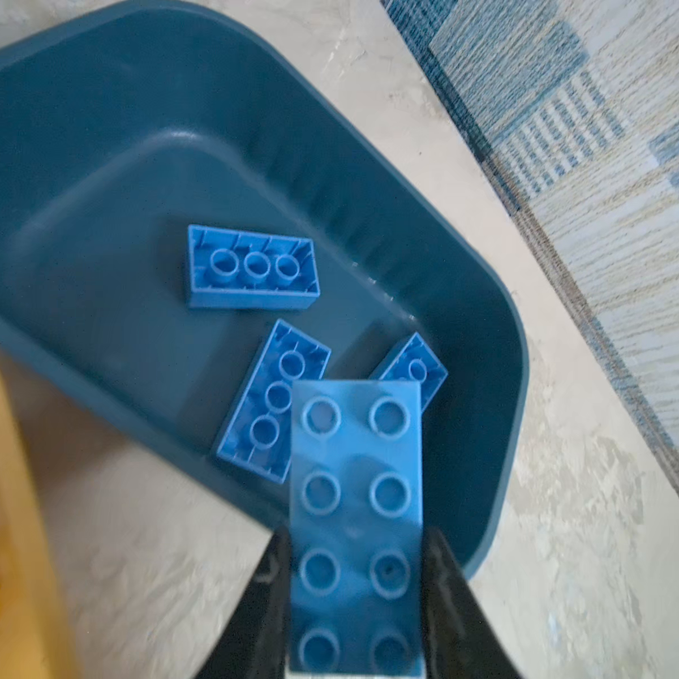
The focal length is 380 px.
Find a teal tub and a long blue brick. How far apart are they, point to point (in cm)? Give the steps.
Teal tub: at (67, 147), depth ~ 16.3 cm
Long blue brick: at (355, 488), depth ~ 8.9 cm
Gap in the image plane ~ 16.3 cm
Depth gap = 16.3 - 8.9 = 7.4 cm
Distance = sqrt(gap in the image plane**2 + depth gap**2) = sqrt(16.3**2 + 7.4**2) = 17.9 cm
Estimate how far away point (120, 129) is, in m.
0.184
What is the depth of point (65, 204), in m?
0.173
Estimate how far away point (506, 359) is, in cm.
21.2
